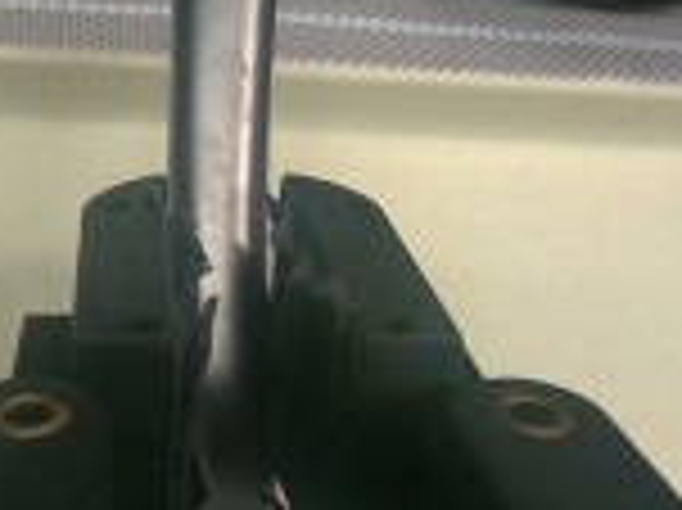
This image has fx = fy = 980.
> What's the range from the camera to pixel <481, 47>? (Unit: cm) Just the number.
22.6
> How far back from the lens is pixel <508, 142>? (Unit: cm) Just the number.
20.8
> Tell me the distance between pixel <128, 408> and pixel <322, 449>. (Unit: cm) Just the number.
1.7
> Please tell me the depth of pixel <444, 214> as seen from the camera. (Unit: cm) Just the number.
19.4
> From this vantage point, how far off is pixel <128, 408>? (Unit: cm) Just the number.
7.7
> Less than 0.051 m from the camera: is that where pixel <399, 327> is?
No
